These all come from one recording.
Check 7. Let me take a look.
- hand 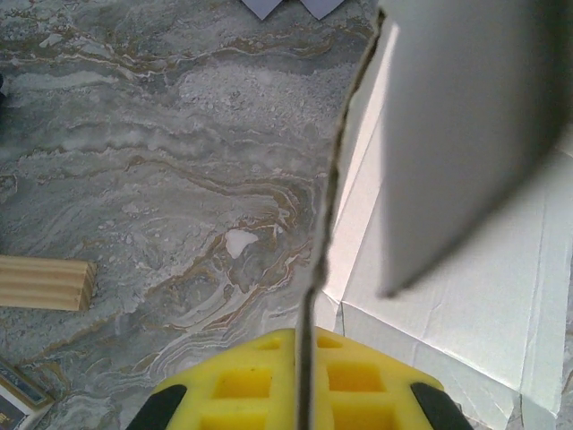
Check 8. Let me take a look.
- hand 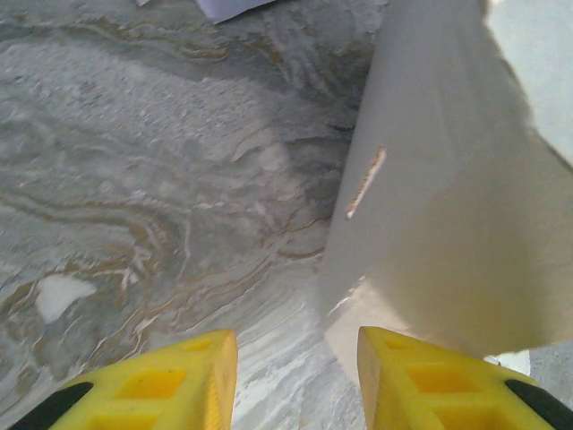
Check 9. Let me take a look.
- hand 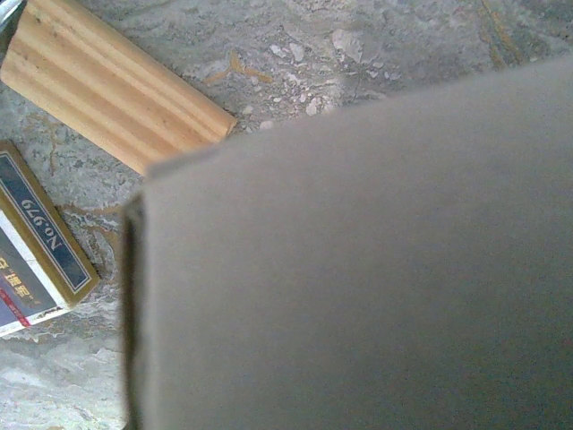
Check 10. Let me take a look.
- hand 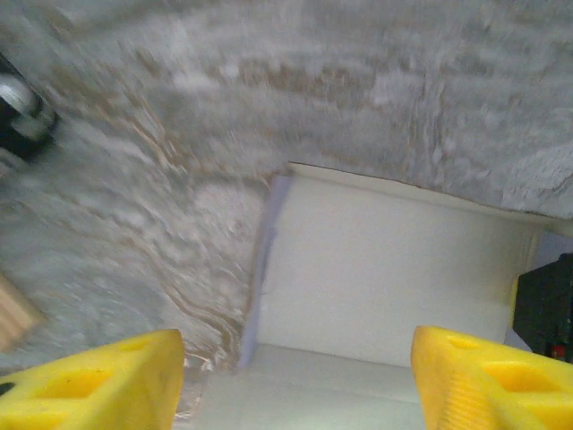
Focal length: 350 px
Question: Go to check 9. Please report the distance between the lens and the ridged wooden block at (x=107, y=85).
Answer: 9.7 centimeters

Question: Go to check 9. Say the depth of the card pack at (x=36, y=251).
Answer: 11.3 centimeters

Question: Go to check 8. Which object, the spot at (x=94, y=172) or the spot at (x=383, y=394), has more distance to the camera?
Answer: The spot at (x=94, y=172)

